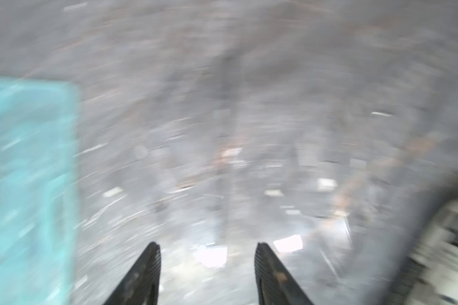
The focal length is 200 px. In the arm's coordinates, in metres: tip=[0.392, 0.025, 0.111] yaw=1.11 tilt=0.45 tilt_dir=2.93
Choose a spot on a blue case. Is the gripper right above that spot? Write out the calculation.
Blue case: at (8, 210)
Spot straight below the gripper: (224, 189)
Error right in the picture ≈ -0.242 m
Error up in the picture ≈ -0.031 m
Picture right, in the arm's axes = (cos(yaw), sin(yaw)) = (cos(1.11), sin(1.11)) = (0.445, 0.896)
Picture up, in the arm's axes = (-sin(yaw), cos(yaw)) = (-0.896, 0.445)
Move = error right × picture right + error up × picture up = -0.242 × (0.445, 0.896) + (-0.031) × (-0.896, 0.445) = (-0.080, -0.231) m
New position = tip + move = (0.392, 0.025) + (-0.080, -0.231) = (0.312, -0.206) m
Distance to move = √((-0.080)² + (-0.231)²) = 0.244 m
Lined up (within 0.02 m)? 0.244 ≥ 0.02, so no
